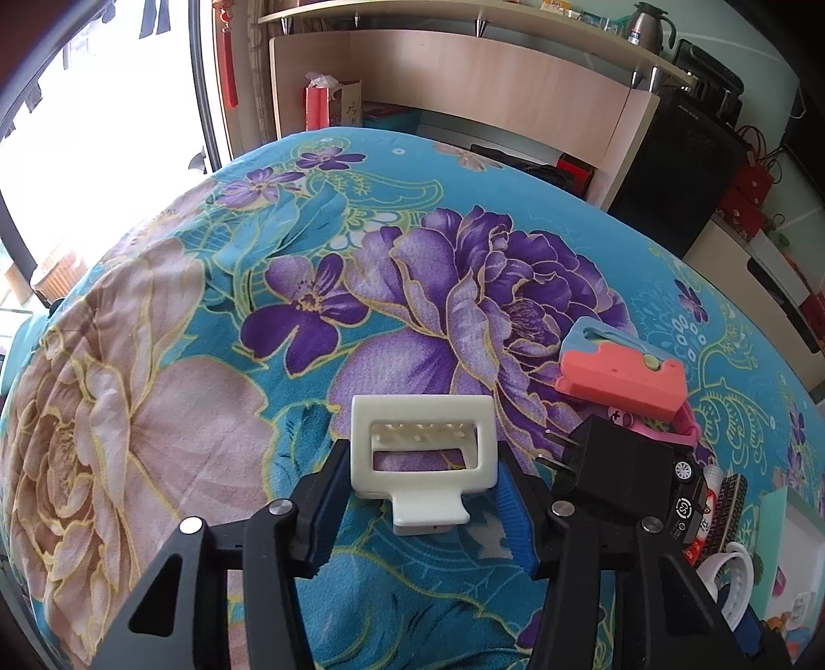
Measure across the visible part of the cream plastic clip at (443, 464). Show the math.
Real span ≈ 5.1 cm
Endpoints: (350, 464), (497, 464)
Span in the image = 497 - 350 = 147 px
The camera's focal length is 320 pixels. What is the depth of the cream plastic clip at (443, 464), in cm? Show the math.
Distance from the camera = focal length · real span / span in the image = 320 · 5.1 / 147 = 11.1 cm
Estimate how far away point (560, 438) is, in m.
0.13
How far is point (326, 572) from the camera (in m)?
0.10
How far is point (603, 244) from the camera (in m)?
0.23
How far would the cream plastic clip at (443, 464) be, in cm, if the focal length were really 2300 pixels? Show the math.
Distance from the camera = focal length · real span / span in the image = 2300 · 5.1 / 147 = 79.8 cm
